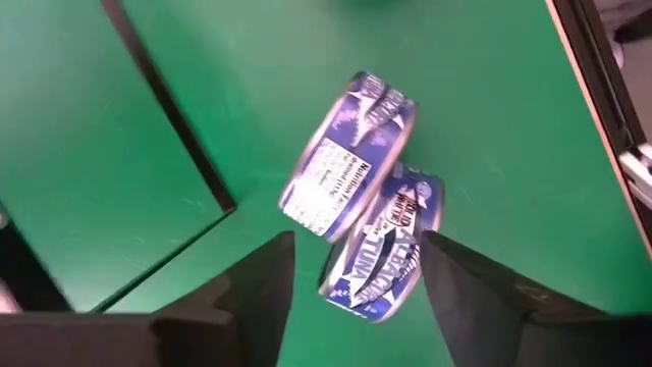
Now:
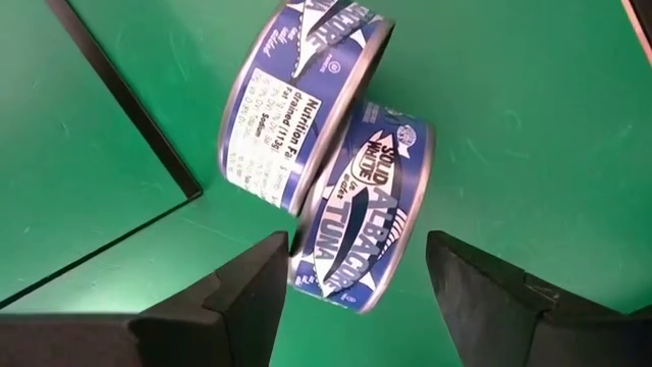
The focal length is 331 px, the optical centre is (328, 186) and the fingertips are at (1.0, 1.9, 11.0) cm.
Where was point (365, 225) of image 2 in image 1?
[392, 255]
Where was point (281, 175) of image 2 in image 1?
[332, 213]
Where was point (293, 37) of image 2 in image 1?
[354, 117]
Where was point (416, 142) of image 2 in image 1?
[431, 195]
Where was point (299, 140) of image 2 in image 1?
[351, 190]
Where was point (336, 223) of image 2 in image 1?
[371, 252]
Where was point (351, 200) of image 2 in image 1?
[384, 236]
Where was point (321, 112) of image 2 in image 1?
[370, 173]
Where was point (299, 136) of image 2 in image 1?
[351, 187]
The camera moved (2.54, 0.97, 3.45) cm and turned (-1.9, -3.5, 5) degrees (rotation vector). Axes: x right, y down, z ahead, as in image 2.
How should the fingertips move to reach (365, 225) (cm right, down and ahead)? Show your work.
Match in image 1: (392, 255)
Lens distortion: small
Corrected for the turn = (392, 255) rotated by (1.9, 3.5, -5) degrees = (418, 238)
Disparity in x = 418 - 365 = 53 px
Pixels from centre = 418 - 328 = 90 px
Depth = (focal length * move right - pixels from centre * move ahead) / disparity = (331 * 2.54 - 90 * 3.45) / 53 = (840.74 - 310.5) / 53 = 530.24 / 53 = 10.0 cm
Right of the camera = (x - centre x) * depth / focal length = (365 - 328) * 10.0 / 331 = 1.1 cm
Down from the camera = (y - centre y) * depth / focal length = (225 - 186) * 10.0 / 331 = 1.2 cm
Offset = (right, down, depth) - fingertips = (1.1, 1.2, 10.0) - (1.0, 1.9, 11.0) = (0.1, -0.7, -1.0) cm
If I closed now, would that point be between the fingertips? maybe
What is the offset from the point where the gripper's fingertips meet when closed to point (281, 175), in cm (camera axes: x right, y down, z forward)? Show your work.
Match in image 1: (332, 213)
Lens distortion: small
Corrected for the turn = (332, 213) rotated by (1.9, 3.5, -5) degrees = (354, 201)
Disparity in x = 354 - 281 = 73 px
Pixels from centre = 354 - 328 = 26 px
Depth = (focal length * move right - pixels from centre * move ahead) / disparity = (331 * 2.54 - 26 * 3.45) / 73 = (840.74 - 89.7) / 73 = 751.04 / 73 = 10.3 cm
Right of the camera = (x - centre x) * depth / focal length = (281 - 328) * 10.3 / 331 = -1.5 cm
Down from the camera = (y - centre y) * depth / focal length = (175 - 186) * 10.3 / 331 = -0.3 cm
Offset = (right, down, depth) - fingertips = (-1.5, -0.3, 10.3) - (1.0, 1.9, 11.0) = (-2.5, -2.2, -0.7) cm
If I closed now, would that point be between the fingertips? no
